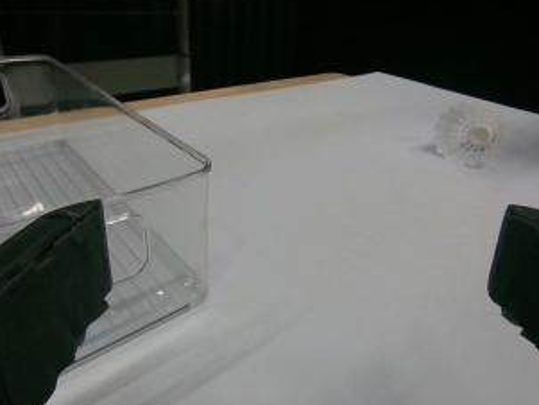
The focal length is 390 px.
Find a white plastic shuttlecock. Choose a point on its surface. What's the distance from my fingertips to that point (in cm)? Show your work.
Where the fingertips would meet: pixel (296, 228), depth: about 11.4 cm
White plastic shuttlecock: pixel (470, 126), depth: about 39.2 cm
Forward = object depth - fingertip depth = 39.2 - 11.4 = 27.8 cm
Right of the fingertips: about 20.0 cm
Down from the fingertips: about -8.5 cm
Distance = sqrt(forward^2 + right^2 + down^2) = sqrt(27.8^2 + 20.0^2 + (-8.5)^2) = 35.3 cm
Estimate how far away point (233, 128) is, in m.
0.422
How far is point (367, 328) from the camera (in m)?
0.199
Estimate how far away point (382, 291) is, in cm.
22.4
